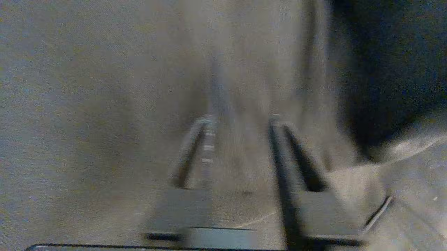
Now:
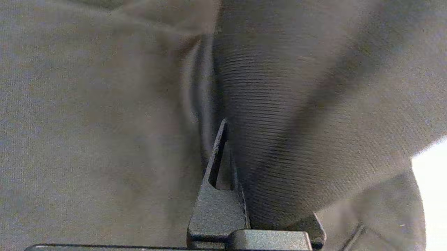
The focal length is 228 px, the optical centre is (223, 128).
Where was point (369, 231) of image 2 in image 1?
[397, 202]
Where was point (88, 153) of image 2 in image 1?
[47, 96]
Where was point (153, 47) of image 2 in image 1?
out of view
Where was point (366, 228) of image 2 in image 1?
[394, 199]
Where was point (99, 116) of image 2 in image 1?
[61, 42]
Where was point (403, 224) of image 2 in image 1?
[435, 197]
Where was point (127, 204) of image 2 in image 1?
[109, 168]
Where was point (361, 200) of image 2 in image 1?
[393, 170]
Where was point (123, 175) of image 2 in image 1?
[102, 129]
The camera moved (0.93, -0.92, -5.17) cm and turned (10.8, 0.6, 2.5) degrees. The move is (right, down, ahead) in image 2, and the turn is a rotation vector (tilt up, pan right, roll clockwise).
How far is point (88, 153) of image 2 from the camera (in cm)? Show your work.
Match in image 1: (47, 96)
Lens distortion: small
Corrected for the turn = (47, 96) rotated by (-10.8, -0.6, -2.5) degrees = (44, 147)
Shift in x = 44 − 88 = -44 px
Pixels from centre = 44 − 223 = -179 px
Depth = (focal length × move right − pixels from centre × move ahead) ÷ shift = (228 × 0.93 − (-179) × (-5.17)) ÷ (-44) = (212.04 − 925.43) ÷ (-44) = -713.39 ÷ (-44) = 16.2 cm
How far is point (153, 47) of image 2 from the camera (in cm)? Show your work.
Match in image 1: out of view, so can't triangulate
Depth by eye ≈ 19.4 cm
